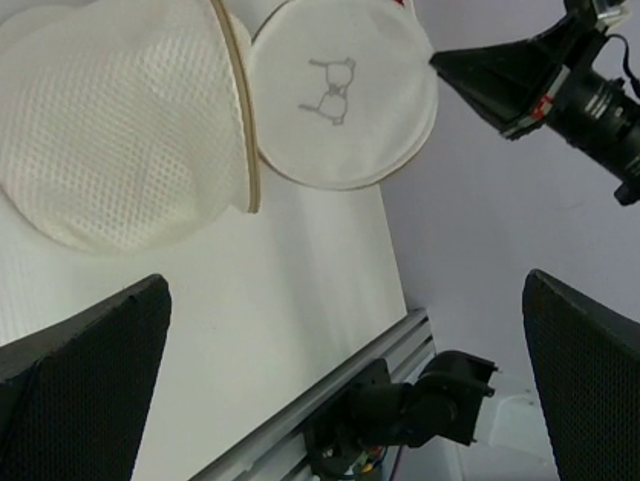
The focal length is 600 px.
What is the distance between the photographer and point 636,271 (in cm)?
78.1

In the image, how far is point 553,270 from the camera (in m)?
0.830

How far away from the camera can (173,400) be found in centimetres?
43.1

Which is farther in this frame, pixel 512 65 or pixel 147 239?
pixel 512 65

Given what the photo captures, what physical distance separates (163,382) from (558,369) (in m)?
0.349

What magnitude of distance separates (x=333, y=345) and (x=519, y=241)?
0.351m

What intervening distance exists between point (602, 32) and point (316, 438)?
426mm

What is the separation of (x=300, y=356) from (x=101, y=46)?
35.9 centimetres

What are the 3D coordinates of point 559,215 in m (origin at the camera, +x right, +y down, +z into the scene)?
(0.332, -0.035, 0.816)

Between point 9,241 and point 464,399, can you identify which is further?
point 464,399

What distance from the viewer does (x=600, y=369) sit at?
0.330 ft

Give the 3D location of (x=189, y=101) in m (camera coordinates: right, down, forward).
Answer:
(-0.072, -0.076, 0.329)

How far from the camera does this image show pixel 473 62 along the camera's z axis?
0.455 m

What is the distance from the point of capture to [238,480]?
1.570 feet

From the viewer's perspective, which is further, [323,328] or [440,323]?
[440,323]

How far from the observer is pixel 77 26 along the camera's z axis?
1.086ft

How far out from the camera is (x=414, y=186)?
904 millimetres

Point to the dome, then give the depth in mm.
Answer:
(117,114), 326 mm
